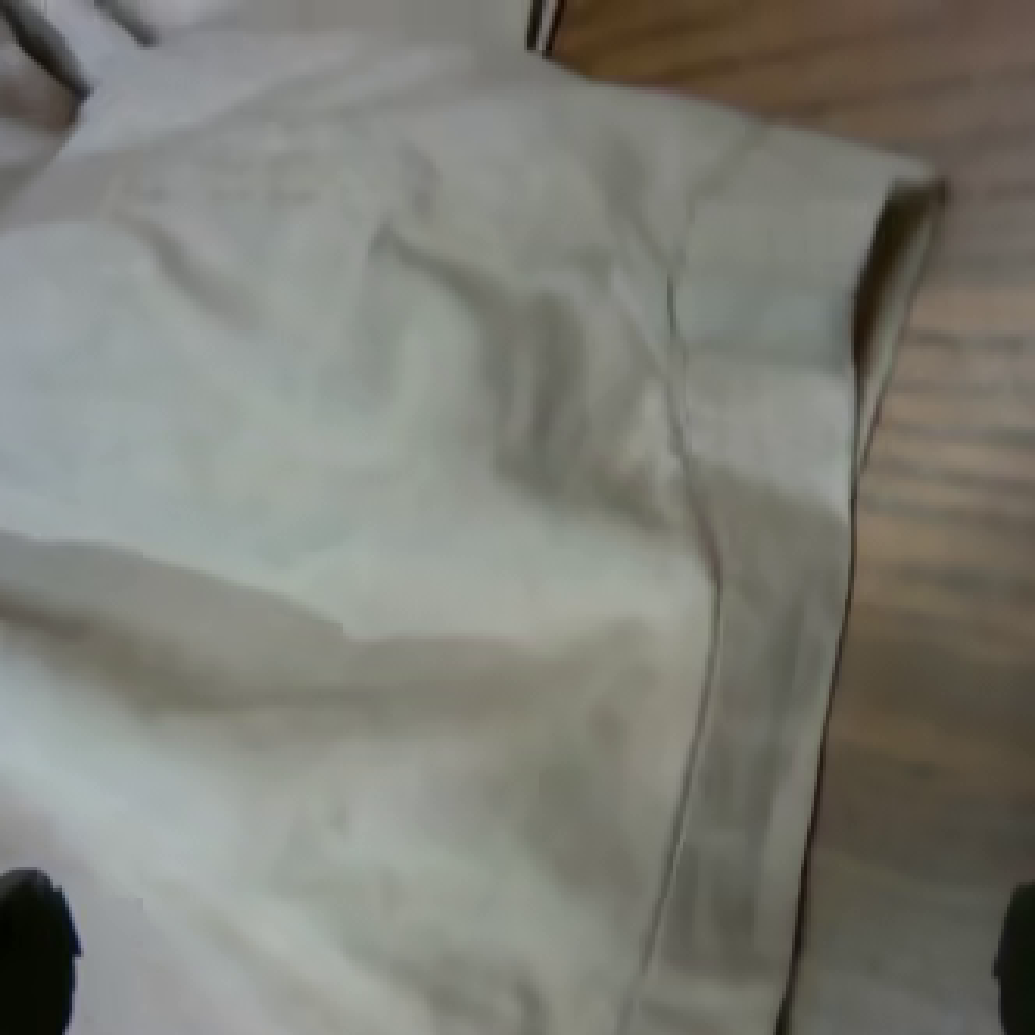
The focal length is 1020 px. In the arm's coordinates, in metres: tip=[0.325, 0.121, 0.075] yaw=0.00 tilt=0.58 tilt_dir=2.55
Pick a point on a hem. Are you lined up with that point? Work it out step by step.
Hem: at (762, 718)
Spot straight below the gripper: (786, 709)
Gap right in the image ≈ -0.004 m
Gap up in the image ≈ -0.002 m
Image right, in the arm's axes = (cos(yaw), sin(yaw)) = (cos(0.00), sin(0.00)) = (1.000, 0.000)
Image up, in the arm's axes = (-sin(yaw), cos(yaw)) = (0.000, 1.000)
Move = gap right × image right + gap up × image up = -0.004 × (1.000, 0.000) + (-0.002) × (0.000, 1.000) = (-0.004, -0.002) m
New position = tip + move = (0.325, 0.121) + (-0.004, -0.002) = (0.321, 0.119) m
Length of the move = √((-0.004)² + (-0.002)²) = 0.004 m
Lined up (within 0.02 m)? 0.004 < 0.02, so yes
